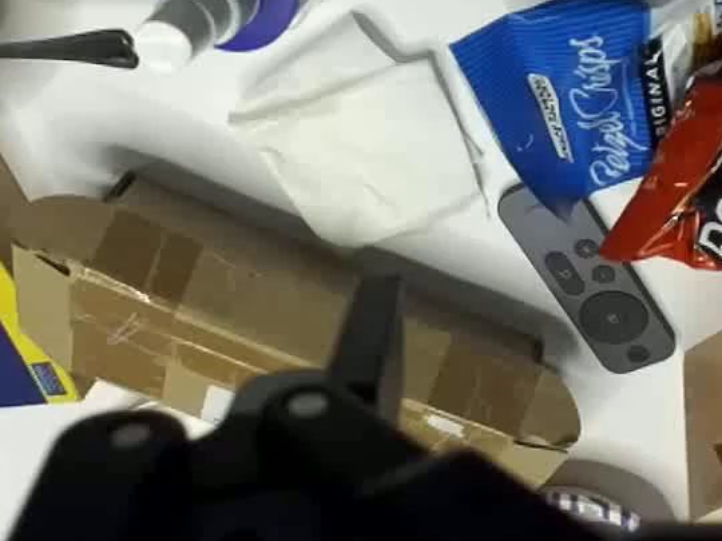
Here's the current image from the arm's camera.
<question>Find out if the spot at x=357, y=441 is farther than 80 millimeters from the camera</question>
<answer>yep</answer>
<question>What's the z-distance of the spot at x=209, y=174 from the camera?</question>
<answer>about 559 millimeters</answer>
<question>How far is the spot at x=209, y=174 away from the spot at x=262, y=418?</question>
<answer>about 455 millimeters</answer>
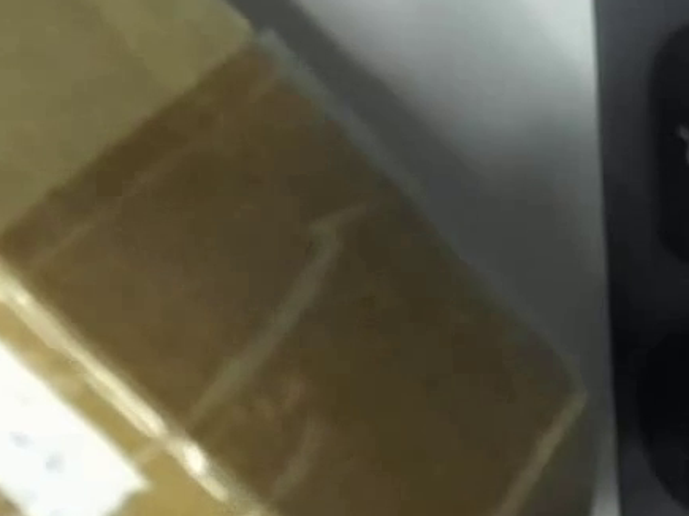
<question>Find out if the spot at x=18, y=89 is farther than 150 millimeters from the camera</question>
<answer>nope</answer>
<question>What's the z-distance of the spot at x=496, y=152 from the camera?</question>
<answer>about 168 millimeters</answer>
<question>How far is the spot at x=363, y=257 away from the spot at x=496, y=152?</question>
<answer>about 56 millimeters</answer>
